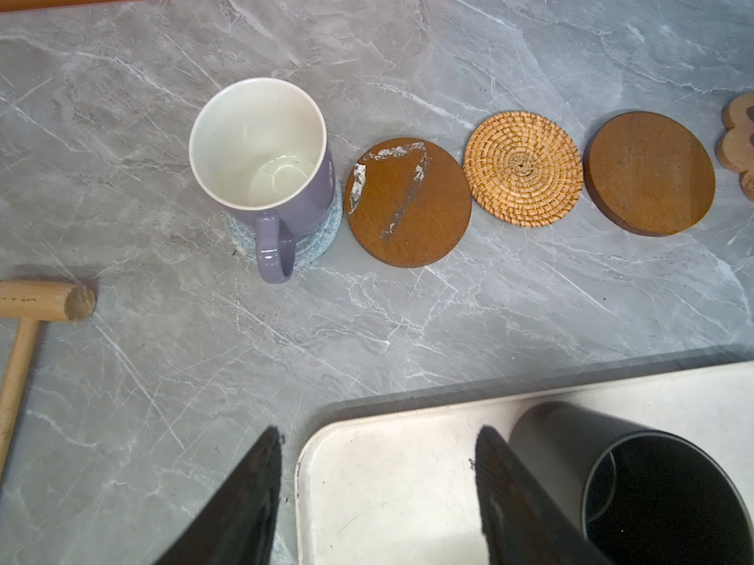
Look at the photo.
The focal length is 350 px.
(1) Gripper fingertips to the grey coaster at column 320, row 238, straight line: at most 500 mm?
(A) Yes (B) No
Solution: A
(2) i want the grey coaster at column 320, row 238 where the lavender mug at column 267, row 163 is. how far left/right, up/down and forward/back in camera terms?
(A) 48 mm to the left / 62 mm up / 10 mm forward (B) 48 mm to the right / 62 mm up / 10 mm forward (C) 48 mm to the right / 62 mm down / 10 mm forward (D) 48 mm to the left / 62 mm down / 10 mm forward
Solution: A
